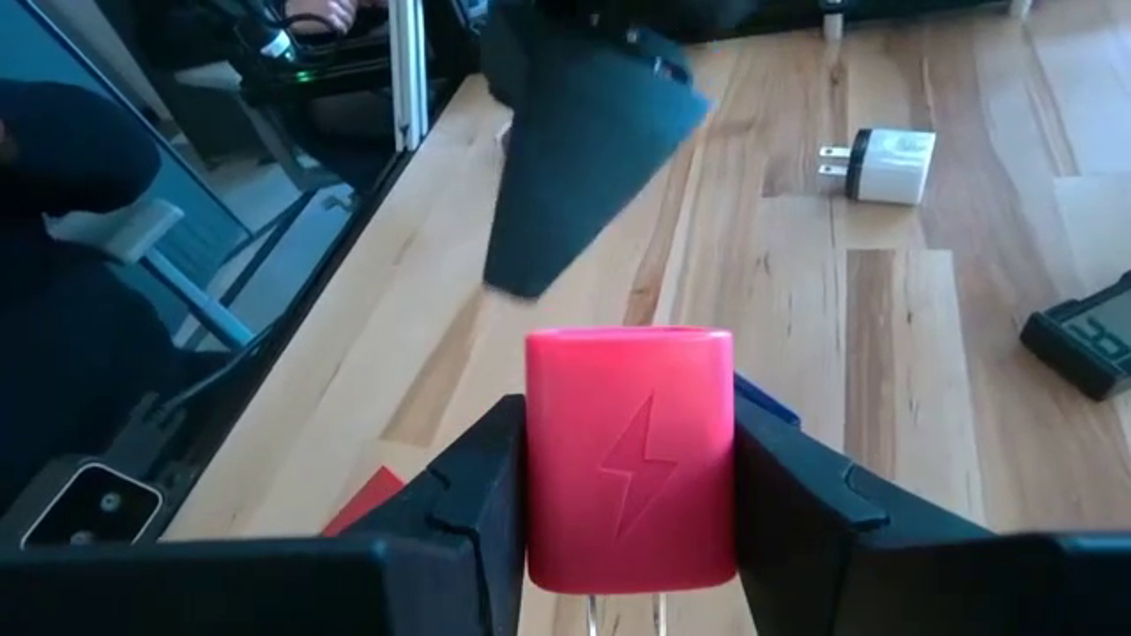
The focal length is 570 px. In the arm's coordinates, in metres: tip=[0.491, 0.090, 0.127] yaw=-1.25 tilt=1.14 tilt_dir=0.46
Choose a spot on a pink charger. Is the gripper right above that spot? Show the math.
Pink charger: pixel (630, 454)
Spot straight below the gripper: (632, 415)
Error right in the picture ≈ 0.002 m
Error up in the picture ≈ -0.019 m
Picture right, in the arm's axes = (cos(yaw), sin(yaw)) = (cos(-1.25), sin(-1.25)) = (0.315, -0.949)
Picture up, in the arm's axes = (-sin(yaw), cos(yaw)) = (0.949, 0.315)
Move = error right × picture right + error up × picture up = 0.002 × (0.315, -0.949) + (-0.019) × (0.949, 0.315) = (-0.017, -0.008) m
New position = tip + move = (0.491, 0.090) + (-0.017, -0.008) = (0.474, 0.082) m
Distance to move = √((-0.017)² + (-0.008)²) = 0.019 m
Lined up (within 0.02 m)? 0.019 < 0.02, so yes
